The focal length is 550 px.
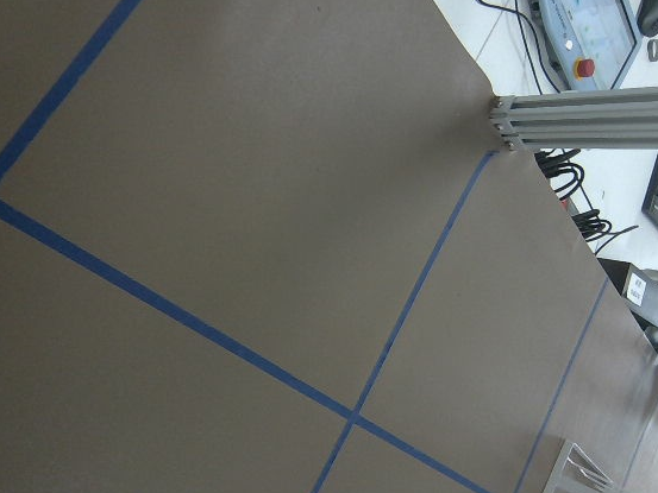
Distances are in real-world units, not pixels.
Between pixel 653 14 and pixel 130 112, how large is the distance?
1.097 metres

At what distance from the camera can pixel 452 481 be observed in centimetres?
70.7

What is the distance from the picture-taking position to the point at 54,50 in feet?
1.156

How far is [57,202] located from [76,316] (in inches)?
3.18

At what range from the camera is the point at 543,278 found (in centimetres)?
78.1

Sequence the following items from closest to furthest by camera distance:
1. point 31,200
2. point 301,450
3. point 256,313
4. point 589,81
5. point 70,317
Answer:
point 31,200
point 70,317
point 256,313
point 301,450
point 589,81

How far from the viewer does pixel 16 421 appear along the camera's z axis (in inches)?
14.51

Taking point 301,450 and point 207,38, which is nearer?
point 207,38

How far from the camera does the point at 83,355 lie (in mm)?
391

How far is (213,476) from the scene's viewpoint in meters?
0.476

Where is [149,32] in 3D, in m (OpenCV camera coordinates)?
(-0.127, -0.152, 0.389)

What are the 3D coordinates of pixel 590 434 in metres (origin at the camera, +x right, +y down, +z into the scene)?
(0.449, 0.323, 0.957)

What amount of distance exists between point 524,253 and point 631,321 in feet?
1.318

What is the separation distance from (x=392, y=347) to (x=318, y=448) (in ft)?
0.428

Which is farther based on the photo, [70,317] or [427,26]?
[427,26]

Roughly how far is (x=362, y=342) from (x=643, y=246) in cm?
94.0

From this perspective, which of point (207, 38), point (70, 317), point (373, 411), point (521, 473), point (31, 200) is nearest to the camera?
point (31, 200)

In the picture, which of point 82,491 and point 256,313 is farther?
point 256,313

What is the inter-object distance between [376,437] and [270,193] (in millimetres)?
303

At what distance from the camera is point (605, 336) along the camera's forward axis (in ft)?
3.080

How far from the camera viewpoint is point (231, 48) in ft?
1.414

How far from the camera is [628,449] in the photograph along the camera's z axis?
1.079 m

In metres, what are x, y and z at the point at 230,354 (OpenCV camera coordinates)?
(-0.084, 0.092, 0.469)
